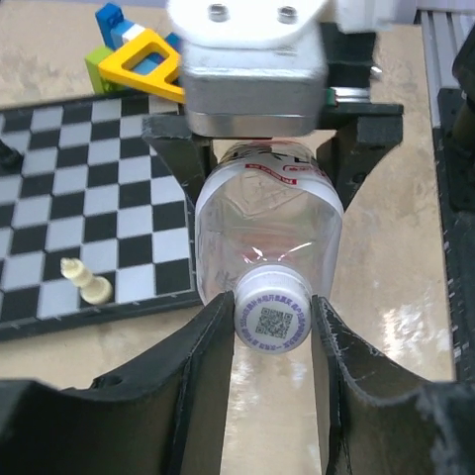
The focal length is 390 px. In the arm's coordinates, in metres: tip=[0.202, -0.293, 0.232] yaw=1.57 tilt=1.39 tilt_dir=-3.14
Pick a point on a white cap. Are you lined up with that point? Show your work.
White cap: pixel (272, 294)
Spot straight below the gripper: (271, 304)
Offset right in the picture ≈ 0.000 m
Offset up in the picture ≈ -0.001 m
Picture right, in the arm's axes = (cos(yaw), sin(yaw)) = (cos(1.57), sin(1.57)) = (0.001, 1.000)
Picture up, in the arm's axes = (-sin(yaw), cos(yaw)) = (-1.000, 0.001)
Move = offset right × picture right + offset up × picture up = 0.000 × (0.001, 1.000) + (-0.001) × (-1.000, 0.001) = (0.001, 0.000) m
New position = tip + move = (0.202, -0.293) + (0.001, 0.000) = (0.203, -0.293) m
Distance to move = √(0.001² + 0.000²) = 0.001 m
Lined up (within 0.02 m)? 0.001 < 0.02, so yes
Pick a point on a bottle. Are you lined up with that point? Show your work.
Bottle: pixel (268, 210)
Spot straight below the gripper: (271, 304)
Offset right in the picture ≈ -0.004 m
Offset up in the picture ≈ 0.048 m
Picture right, in the arm's axes = (cos(yaw), sin(yaw)) = (cos(1.57), sin(1.57)) = (0.001, 1.000)
Picture up, in the arm's axes = (-sin(yaw), cos(yaw)) = (-1.000, 0.001)
Move = offset right × picture right + offset up × picture up = -0.004 × (0.001, 1.000) + 0.048 × (-1.000, 0.001) = (-0.048, -0.004) m
New position = tip + move = (0.202, -0.293) + (-0.048, -0.004) = (0.154, -0.297) m
Distance to move = √((-0.048)² + (-0.004)²) = 0.048 m
Lined up (within 0.02 m)? 0.048 ≥ 0.02, so no
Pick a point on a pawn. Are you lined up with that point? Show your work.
Pawn: pixel (96, 291)
Spot straight below the gripper: (271, 304)
Offset right in the picture ≈ -0.169 m
Offset up in the picture ≈ 0.087 m
Picture right, in the arm's axes = (cos(yaw), sin(yaw)) = (cos(1.57), sin(1.57)) = (0.001, 1.000)
Picture up, in the arm's axes = (-sin(yaw), cos(yaw)) = (-1.000, 0.001)
Move = offset right × picture right + offset up × picture up = -0.169 × (0.001, 1.000) + 0.087 × (-1.000, 0.001) = (-0.087, -0.169) m
New position = tip + move = (0.202, -0.293) + (-0.087, -0.169) = (0.115, -0.462) m
Distance to move = √((-0.087)² + (-0.169)²) = 0.190 m
Lined up (within 0.02 m)? 0.190 ≥ 0.02, so no
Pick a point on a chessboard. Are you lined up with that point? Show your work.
Chessboard: pixel (92, 197)
Spot straight below the gripper: (271, 304)
Offset right in the picture ≈ -0.208 m
Offset up in the picture ≈ 0.201 m
Picture right, in the arm's axes = (cos(yaw), sin(yaw)) = (cos(1.57), sin(1.57)) = (0.001, 1.000)
Picture up, in the arm's axes = (-sin(yaw), cos(yaw)) = (-1.000, 0.001)
Move = offset right × picture right + offset up × picture up = -0.208 × (0.001, 1.000) + 0.201 × (-1.000, 0.001) = (-0.201, -0.208) m
New position = tip + move = (0.202, -0.293) + (-0.201, -0.208) = (0.001, -0.501) m
Distance to move = √((-0.201)² + (-0.208)²) = 0.289 m
Lined up (within 0.02 m)? 0.289 ≥ 0.02, so no
